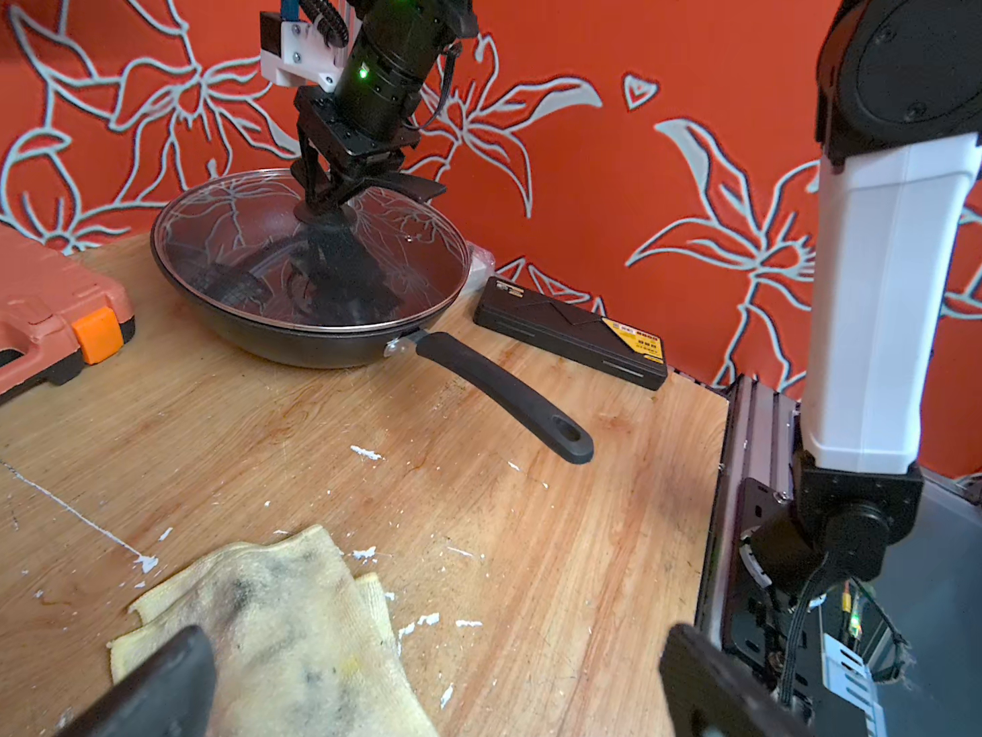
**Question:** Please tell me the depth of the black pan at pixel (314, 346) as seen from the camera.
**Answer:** Looks like 39.4 cm.

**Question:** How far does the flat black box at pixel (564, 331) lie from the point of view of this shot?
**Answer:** Looks like 57.4 cm.

